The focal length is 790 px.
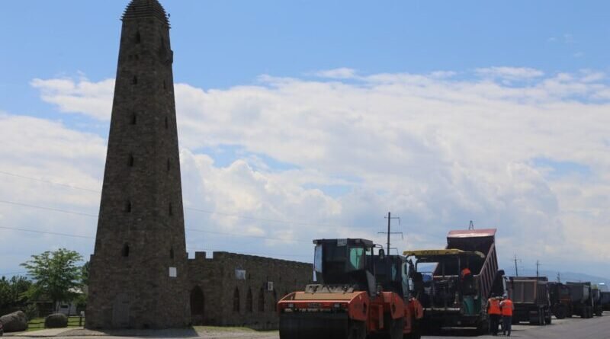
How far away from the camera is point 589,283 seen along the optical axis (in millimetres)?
62656

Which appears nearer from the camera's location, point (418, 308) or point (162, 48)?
point (418, 308)

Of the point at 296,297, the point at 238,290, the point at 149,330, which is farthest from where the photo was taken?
the point at 238,290

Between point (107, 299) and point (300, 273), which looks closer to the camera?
point (107, 299)

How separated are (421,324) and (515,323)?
574 inches

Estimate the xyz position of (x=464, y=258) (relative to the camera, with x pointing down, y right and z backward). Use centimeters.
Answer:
(371, 665, -3288)

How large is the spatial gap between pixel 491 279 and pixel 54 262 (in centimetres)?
3726

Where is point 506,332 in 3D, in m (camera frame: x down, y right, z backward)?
(6.62, 8.18, -32.03)

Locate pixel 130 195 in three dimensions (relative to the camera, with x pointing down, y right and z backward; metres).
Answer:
(1.33, -9.00, -40.62)

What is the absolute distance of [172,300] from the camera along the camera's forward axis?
1638 inches

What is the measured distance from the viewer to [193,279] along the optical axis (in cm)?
4625

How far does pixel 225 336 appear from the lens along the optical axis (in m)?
36.7

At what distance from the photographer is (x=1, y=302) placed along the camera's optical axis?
59250mm

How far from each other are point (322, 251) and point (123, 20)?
82.6ft

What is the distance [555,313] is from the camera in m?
55.4

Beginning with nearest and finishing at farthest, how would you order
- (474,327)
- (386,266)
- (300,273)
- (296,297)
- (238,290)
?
(296,297) < (386,266) < (474,327) < (238,290) < (300,273)

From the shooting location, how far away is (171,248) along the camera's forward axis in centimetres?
4181

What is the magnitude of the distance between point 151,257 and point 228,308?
7506 millimetres

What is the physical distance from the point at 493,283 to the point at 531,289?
27.5ft

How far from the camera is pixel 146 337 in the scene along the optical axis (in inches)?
1441

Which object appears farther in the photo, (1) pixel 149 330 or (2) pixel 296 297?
(1) pixel 149 330

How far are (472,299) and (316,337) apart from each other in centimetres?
1402

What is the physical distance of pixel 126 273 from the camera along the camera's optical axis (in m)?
40.2
